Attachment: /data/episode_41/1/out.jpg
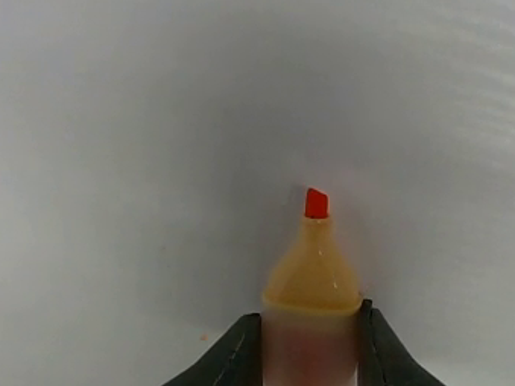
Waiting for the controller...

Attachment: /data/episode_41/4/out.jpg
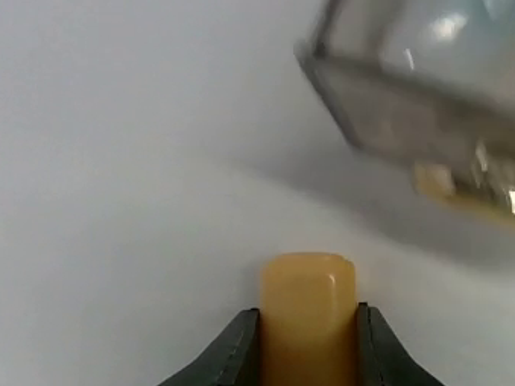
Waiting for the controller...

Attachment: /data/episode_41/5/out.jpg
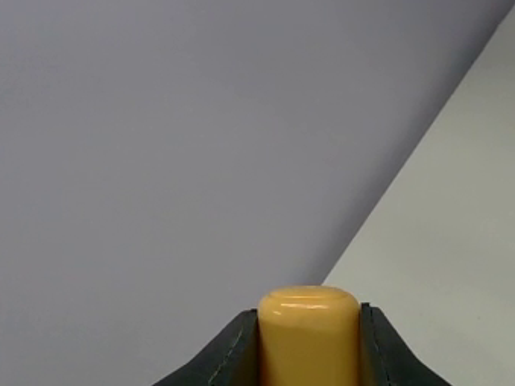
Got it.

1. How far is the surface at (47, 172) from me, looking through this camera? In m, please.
0.534 m
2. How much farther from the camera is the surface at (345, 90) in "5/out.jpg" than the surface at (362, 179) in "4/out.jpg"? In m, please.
0.480 m
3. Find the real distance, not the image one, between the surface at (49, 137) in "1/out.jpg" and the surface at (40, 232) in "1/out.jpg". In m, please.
0.026 m
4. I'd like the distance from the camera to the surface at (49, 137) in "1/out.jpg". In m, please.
0.157 m
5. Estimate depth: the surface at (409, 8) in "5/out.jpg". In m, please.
0.640 m
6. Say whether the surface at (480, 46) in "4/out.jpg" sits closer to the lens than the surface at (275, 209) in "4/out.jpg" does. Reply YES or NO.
YES
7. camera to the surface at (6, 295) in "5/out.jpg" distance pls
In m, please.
0.540 m
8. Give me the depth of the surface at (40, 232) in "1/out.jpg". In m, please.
0.165 m
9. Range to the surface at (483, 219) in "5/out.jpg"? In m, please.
0.514 m
